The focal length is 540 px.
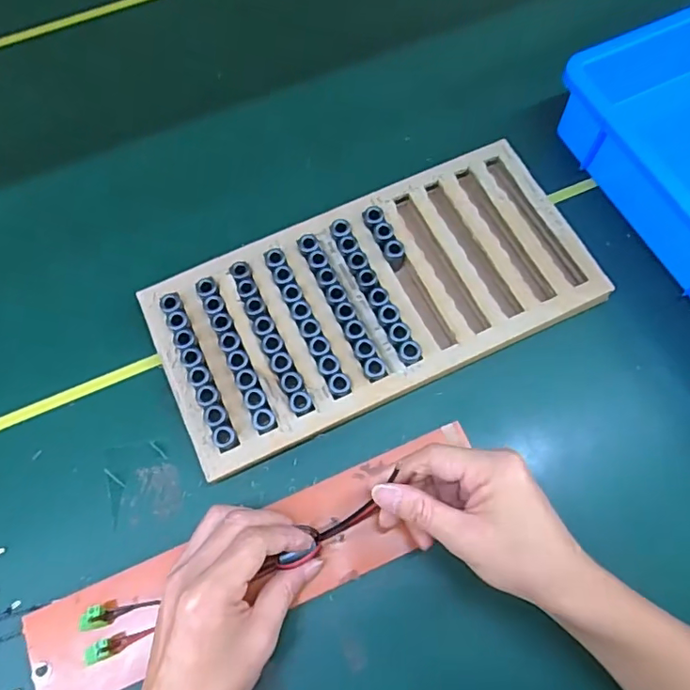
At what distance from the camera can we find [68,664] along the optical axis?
36.4cm

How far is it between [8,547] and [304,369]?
0.850ft

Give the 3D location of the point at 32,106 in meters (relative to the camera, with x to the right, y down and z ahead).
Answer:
(-0.384, -0.293, 0.658)

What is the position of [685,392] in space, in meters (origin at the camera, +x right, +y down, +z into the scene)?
(0.272, 0.038, 0.428)

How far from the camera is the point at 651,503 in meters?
0.42

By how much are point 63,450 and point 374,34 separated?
0.51 metres

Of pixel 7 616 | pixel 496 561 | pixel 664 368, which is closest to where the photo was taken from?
pixel 496 561

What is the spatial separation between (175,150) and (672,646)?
1.816 feet

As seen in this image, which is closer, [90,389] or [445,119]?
[90,389]

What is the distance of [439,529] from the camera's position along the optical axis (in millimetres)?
331

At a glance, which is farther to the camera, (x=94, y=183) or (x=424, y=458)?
(x=94, y=183)

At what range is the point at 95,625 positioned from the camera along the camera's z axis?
36.7 cm

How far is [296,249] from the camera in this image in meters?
0.46

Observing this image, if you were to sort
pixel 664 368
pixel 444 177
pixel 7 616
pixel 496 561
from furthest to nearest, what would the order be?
pixel 444 177
pixel 664 368
pixel 7 616
pixel 496 561

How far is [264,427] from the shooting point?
1.332 feet

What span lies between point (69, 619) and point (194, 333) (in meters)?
0.22

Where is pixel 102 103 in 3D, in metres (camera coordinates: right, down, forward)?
(-0.311, -0.310, 0.689)

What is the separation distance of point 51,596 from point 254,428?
190 mm

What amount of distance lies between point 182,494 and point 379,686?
19.8 centimetres

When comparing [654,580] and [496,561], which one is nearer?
[496,561]

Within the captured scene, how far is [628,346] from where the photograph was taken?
1.458ft

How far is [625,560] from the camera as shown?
0.41 m

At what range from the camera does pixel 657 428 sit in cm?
42.9
